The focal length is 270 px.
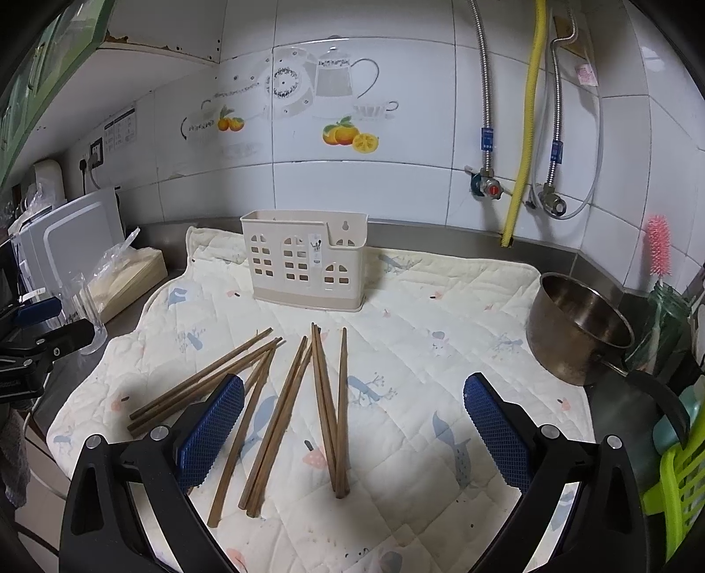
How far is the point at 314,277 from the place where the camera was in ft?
1.324

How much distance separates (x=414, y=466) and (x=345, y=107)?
1.710ft

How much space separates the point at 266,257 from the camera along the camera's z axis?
1.328 ft

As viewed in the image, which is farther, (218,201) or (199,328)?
(218,201)

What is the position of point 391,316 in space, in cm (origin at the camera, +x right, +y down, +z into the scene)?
(6.2, 2.5, 41.7)

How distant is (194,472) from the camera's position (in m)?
0.060

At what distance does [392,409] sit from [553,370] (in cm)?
23.7

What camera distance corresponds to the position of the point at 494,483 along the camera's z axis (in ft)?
0.597

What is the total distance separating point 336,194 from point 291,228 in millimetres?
155

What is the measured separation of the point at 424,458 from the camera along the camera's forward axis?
216 mm

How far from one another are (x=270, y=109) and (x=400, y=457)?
0.568 meters

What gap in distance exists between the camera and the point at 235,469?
19.8 cm

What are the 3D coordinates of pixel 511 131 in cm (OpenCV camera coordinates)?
(28.2, -29.7, 34.9)

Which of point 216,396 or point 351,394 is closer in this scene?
point 216,396

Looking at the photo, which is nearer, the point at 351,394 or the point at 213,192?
the point at 351,394

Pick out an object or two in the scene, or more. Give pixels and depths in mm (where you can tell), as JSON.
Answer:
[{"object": "brush jar", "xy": [661, 318]}, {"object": "green rack", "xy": [679, 481]}, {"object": "steel pot", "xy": [577, 326], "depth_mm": 242}]

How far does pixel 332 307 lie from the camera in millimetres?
426

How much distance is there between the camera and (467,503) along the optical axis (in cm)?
17.0
